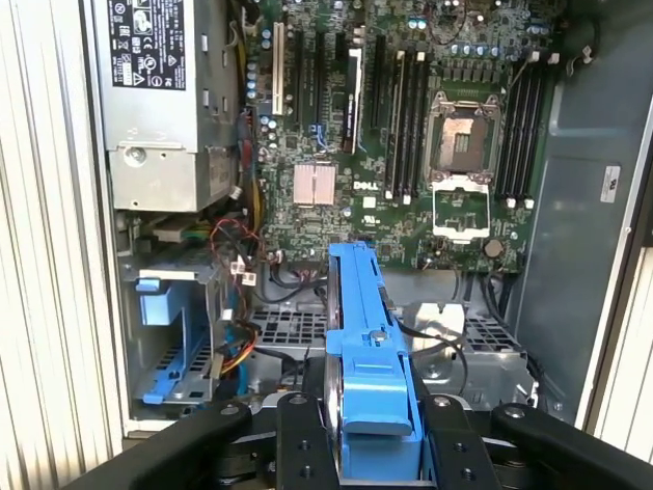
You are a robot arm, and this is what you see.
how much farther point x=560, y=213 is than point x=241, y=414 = 0.325 meters
